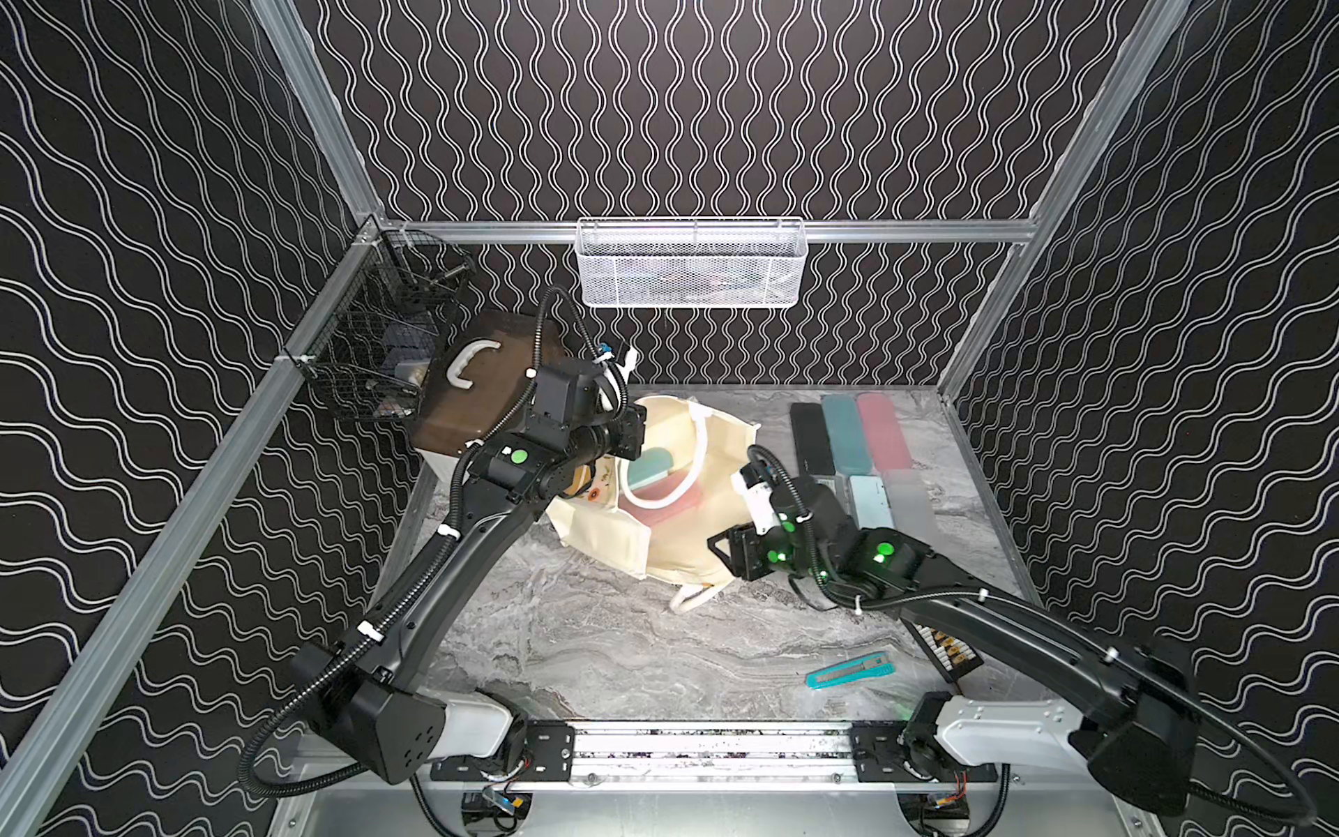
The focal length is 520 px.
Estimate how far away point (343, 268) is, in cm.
85.1
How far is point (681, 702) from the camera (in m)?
0.807
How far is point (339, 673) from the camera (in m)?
0.389
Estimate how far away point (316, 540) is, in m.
0.807
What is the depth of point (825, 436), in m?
1.124
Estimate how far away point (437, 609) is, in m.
0.434
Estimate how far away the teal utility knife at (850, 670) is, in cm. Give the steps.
Real size ≈ 14.7 cm
Endpoints: (805, 679), (894, 661)
Size in the image = √((894 - 805)² + (679 - 661)²) = 91 px
Depth = focal length · real size / size in the image = 520 · 14.7 / 91 = 84.0 cm
